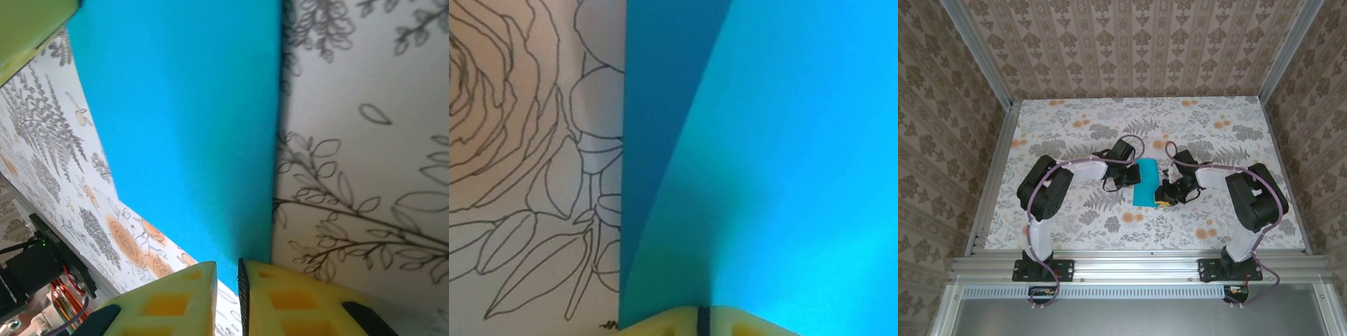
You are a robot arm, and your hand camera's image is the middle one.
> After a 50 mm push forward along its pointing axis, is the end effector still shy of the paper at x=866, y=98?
No
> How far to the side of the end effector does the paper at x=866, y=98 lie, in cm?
right 3.3
